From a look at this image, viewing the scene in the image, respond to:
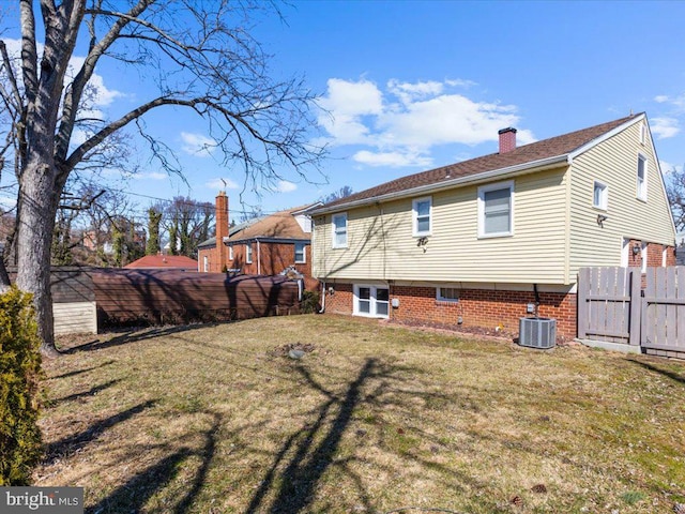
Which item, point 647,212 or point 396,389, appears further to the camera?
point 647,212

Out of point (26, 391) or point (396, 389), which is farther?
point (396, 389)

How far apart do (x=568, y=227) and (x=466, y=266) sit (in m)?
2.83

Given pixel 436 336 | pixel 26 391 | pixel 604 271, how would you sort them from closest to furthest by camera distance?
pixel 26 391, pixel 604 271, pixel 436 336

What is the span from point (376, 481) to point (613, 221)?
10.9 meters

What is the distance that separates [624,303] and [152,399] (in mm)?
9309

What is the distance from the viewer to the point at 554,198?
866 cm

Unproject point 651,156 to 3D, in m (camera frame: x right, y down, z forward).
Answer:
(10.97, -3.56, 12.95)

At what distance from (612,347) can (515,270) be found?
2.60m

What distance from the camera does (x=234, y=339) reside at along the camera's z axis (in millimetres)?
9820

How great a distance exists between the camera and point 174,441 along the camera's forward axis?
4.01 metres

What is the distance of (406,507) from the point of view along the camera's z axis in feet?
9.50

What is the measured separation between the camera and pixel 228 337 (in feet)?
33.4

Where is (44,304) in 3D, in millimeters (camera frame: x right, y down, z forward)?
(-6424, 1027, 7852)

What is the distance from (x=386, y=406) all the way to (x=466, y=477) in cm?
175

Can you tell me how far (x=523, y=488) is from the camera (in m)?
3.13

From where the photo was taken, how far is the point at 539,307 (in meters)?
9.39

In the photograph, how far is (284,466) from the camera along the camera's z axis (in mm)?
3512

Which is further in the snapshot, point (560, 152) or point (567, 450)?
point (560, 152)

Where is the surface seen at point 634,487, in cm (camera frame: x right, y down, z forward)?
(250, 198, 313)

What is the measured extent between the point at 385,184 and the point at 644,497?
14081mm

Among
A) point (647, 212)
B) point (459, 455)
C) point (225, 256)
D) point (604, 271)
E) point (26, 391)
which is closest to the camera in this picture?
point (26, 391)

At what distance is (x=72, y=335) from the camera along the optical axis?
34.7 feet
